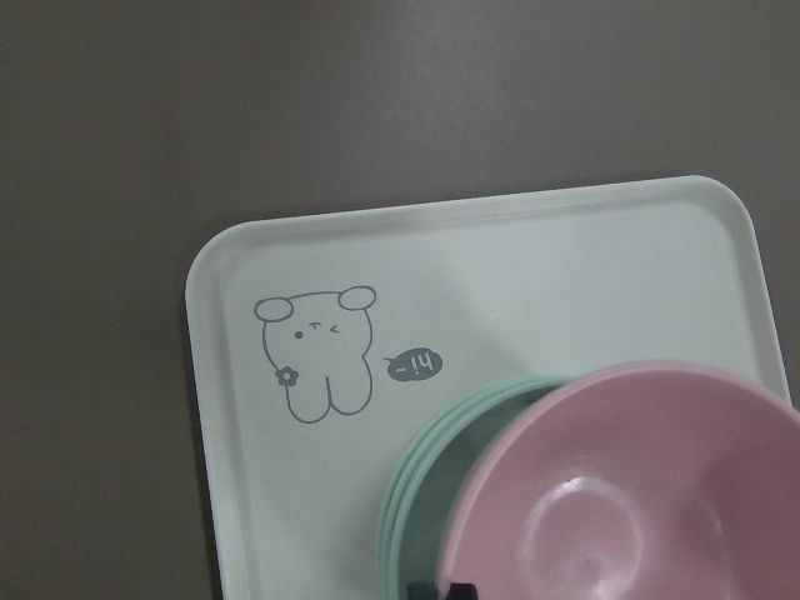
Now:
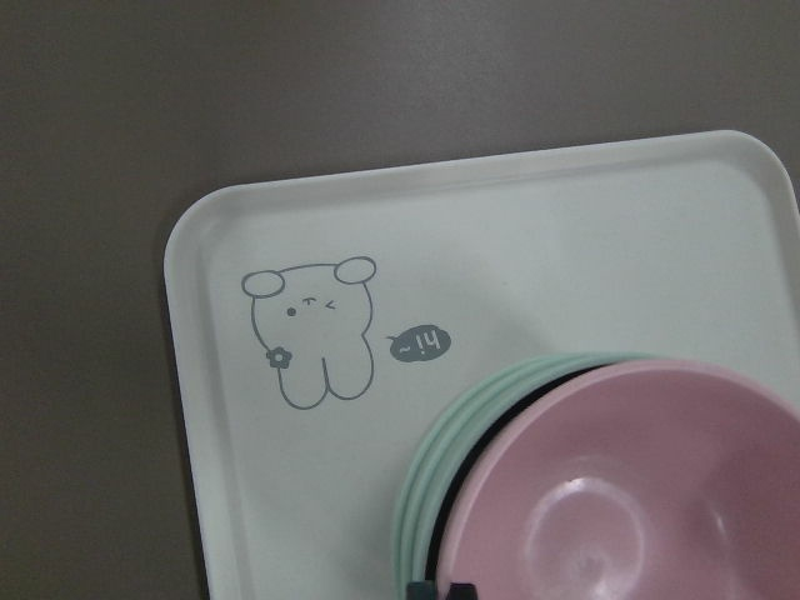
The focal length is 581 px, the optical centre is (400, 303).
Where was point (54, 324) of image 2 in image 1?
[85, 344]
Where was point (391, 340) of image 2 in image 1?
[388, 361]
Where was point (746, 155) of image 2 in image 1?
[712, 198]
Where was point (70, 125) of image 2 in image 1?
[102, 163]
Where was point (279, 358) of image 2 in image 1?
[287, 376]
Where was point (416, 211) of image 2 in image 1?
[413, 245]
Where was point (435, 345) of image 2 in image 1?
[428, 366]
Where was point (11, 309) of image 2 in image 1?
[46, 330]
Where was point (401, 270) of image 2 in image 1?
[399, 299]
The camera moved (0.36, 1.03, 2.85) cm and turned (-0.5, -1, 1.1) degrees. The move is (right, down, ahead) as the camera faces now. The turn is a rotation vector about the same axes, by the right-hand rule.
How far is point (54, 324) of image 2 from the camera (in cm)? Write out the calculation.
Same point in image 1: (85, 344)
Lens distortion: small
Without the rotation = (85, 344) rotated by (0.5, 1, -1.1) degrees = (99, 344)
Disparity in x = 99 - 54 = 45 px
Pixels from centre = 99 - 400 = -301 px
Depth = (focal length * move right - pixels from centre * move ahead) / disparity = (581 * 0.36 - (-301) * 2.85) / 45 = (209.16 - (-857.85)) / 45 = 1067.01 / 45 = 23.7 cm
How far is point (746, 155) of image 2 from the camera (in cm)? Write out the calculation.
Same point in image 1: (712, 198)
Lens distortion: small
Without the rotation = (712, 198) rotated by (0.5, 1, -1.1) degrees = (724, 186)
Disparity in y = 186 - 155 = 31 px
Pixels from centre = 186 - 303 = -117 px
Depth = (focal length * move down - pixels from centre * move ahead) / disparity = (581 * 1.03 - (-117) * 2.85) / 31 = (598.43 - (-333.45)) / 31 = 931.88 / 31 = 30.1 cm
